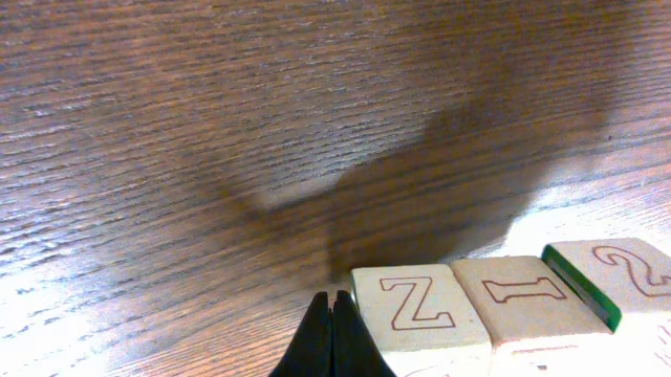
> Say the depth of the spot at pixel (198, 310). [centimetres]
Approximately 9.3 cm.
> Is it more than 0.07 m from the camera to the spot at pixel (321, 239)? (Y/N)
Y
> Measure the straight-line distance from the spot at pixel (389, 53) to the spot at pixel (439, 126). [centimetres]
Roughly 2.6 cm in a straight line.
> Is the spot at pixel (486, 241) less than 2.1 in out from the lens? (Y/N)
N
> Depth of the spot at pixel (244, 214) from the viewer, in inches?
Its depth is about 3.4 in.
